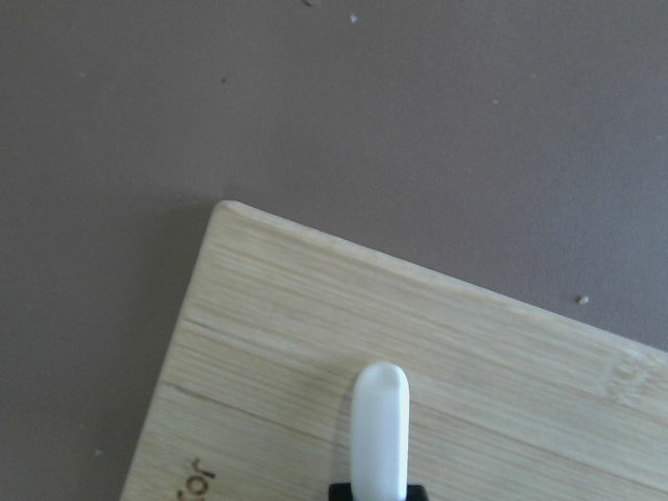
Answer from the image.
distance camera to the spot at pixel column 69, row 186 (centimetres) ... 17.6
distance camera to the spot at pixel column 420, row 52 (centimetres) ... 16.5
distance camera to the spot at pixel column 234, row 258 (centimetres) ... 15.7
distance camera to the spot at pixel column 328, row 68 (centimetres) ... 16.8
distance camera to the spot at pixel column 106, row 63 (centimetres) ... 17.2
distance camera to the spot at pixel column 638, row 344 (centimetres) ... 15.5
